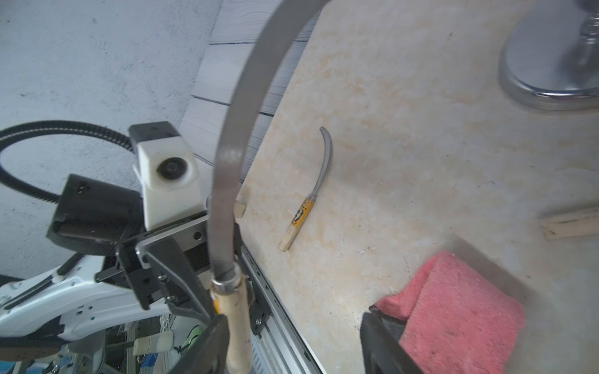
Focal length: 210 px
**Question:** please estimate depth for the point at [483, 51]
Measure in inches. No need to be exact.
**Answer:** ~12 in.

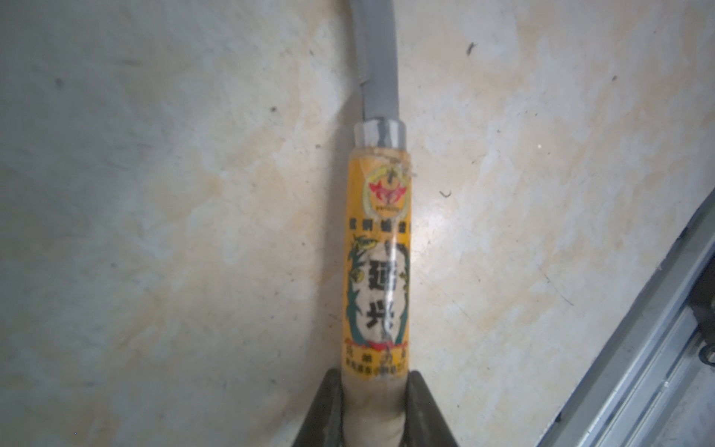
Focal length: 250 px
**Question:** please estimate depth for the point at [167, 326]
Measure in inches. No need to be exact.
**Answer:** ~3 in.

